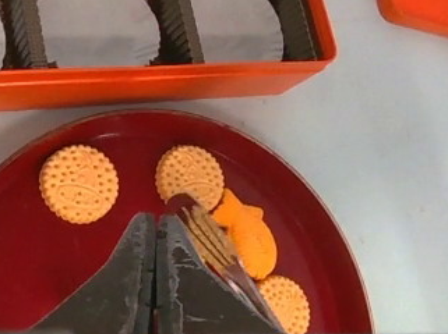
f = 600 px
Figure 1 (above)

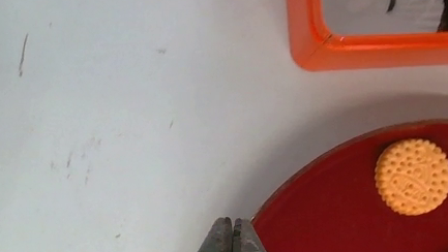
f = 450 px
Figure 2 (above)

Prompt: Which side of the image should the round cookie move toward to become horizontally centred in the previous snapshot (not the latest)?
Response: right

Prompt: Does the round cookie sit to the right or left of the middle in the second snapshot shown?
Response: right

